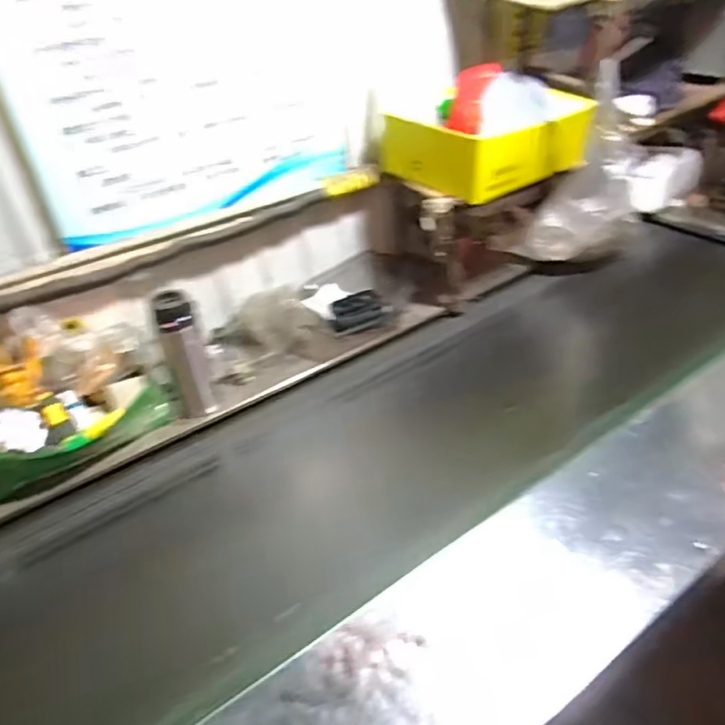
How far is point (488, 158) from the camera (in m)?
1.135
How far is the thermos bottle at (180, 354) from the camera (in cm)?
108.1
